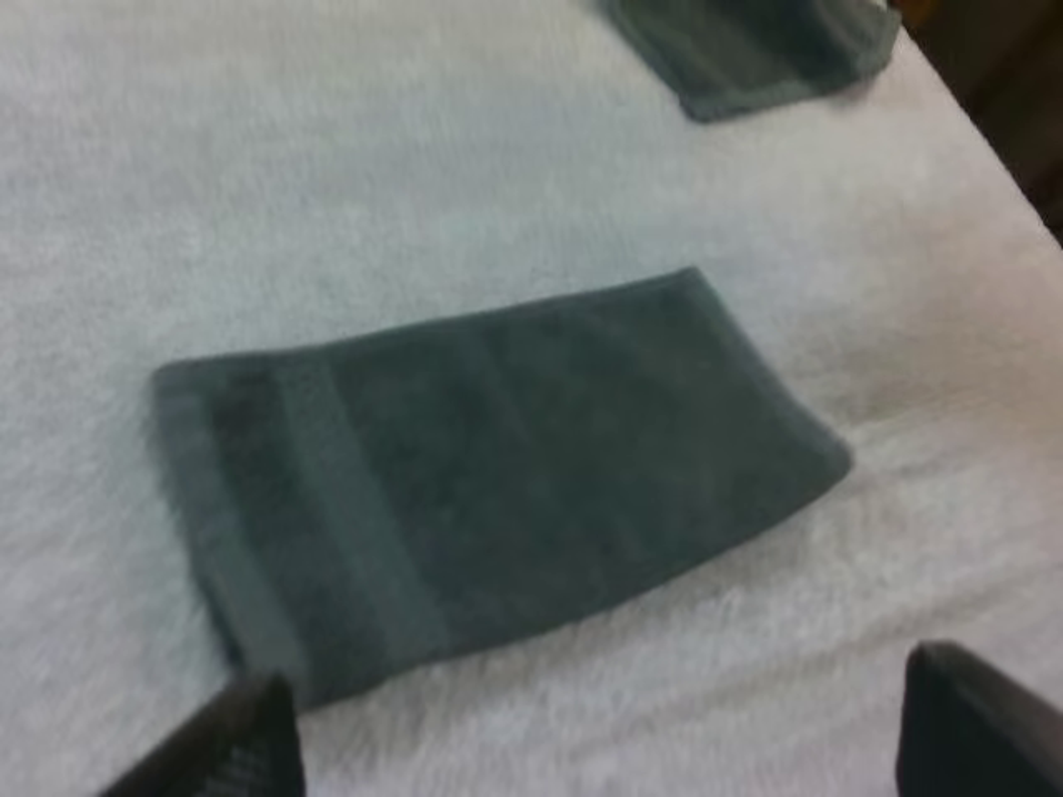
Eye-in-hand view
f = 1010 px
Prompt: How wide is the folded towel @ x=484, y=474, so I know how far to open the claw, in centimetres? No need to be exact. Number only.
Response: 14

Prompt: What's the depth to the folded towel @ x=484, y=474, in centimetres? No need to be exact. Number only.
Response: 42

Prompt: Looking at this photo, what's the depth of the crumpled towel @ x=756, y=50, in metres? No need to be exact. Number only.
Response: 0.58

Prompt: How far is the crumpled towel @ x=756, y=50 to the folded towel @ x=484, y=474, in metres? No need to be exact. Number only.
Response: 0.32

